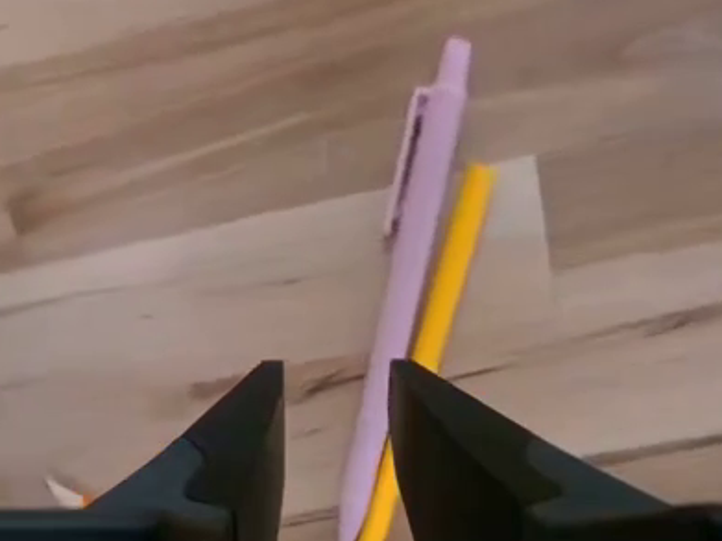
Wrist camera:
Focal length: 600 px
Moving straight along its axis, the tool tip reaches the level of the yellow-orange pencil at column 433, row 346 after 5 cm.
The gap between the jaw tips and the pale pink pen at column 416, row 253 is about 6 cm.
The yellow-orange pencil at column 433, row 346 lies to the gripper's right.
